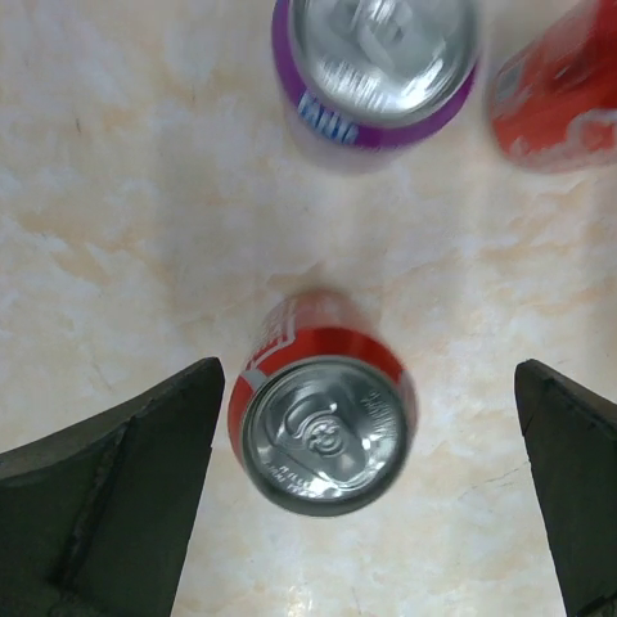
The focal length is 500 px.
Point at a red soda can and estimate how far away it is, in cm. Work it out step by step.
Pixel: (324, 401)
Edges: (245, 468), (390, 351)
Size in the image = sqrt((390 - 245)^2 + (468 - 351)^2) = 186 px
Actual size: about 5.9 cm
Depth = focal length * actual size / size in the image = 500 * 5.9 / 186 = 15.9 cm
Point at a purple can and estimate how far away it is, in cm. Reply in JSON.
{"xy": [375, 73], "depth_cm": 14.2}
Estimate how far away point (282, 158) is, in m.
0.250
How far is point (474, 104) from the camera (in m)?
0.257
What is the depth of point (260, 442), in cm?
15.5
